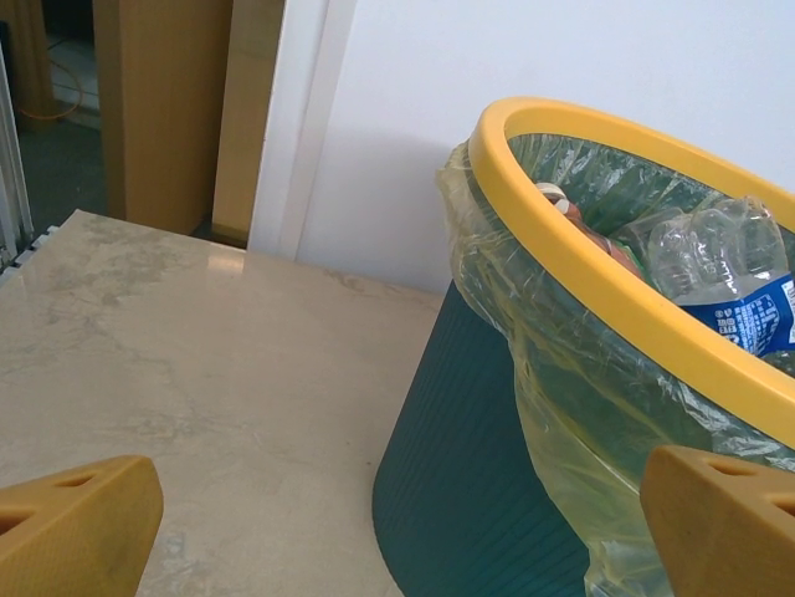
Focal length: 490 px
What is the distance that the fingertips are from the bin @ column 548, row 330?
approximately 89 millimetres

